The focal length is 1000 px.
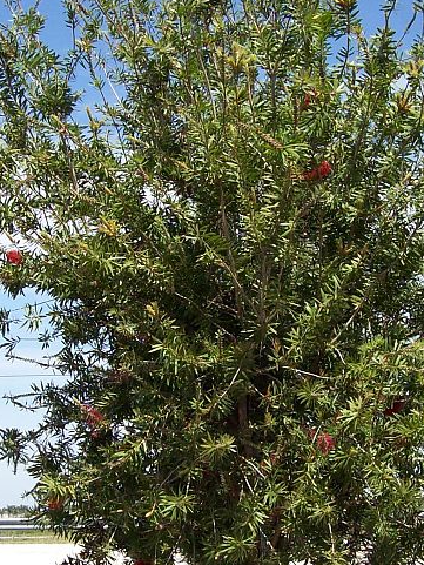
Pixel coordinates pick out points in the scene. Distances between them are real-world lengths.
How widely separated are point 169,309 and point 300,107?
1.07 metres

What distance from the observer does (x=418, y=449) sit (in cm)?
416

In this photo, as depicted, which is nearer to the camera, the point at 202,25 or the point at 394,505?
the point at 394,505

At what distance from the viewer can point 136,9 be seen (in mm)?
4824

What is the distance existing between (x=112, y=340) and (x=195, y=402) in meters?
0.81

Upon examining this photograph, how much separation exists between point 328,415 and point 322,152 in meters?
1.21

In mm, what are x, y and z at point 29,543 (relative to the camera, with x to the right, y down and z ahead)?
(-5206, 7441, 28135)

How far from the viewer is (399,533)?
4398 millimetres

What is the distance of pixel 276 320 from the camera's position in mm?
4406

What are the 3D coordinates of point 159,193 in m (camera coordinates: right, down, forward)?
(-0.24, -0.40, 4.55)

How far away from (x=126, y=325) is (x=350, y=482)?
3.82ft

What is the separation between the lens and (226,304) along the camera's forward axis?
456cm

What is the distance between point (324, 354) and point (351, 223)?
0.63 metres

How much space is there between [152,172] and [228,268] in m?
0.72

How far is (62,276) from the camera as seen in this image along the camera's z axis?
14.5 ft

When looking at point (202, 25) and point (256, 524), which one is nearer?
point (256, 524)

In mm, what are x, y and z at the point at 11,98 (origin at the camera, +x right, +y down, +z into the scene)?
(-977, -893, 5004)

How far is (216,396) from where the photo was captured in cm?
419

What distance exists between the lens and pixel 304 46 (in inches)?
175

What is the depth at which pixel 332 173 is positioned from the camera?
4.52 metres
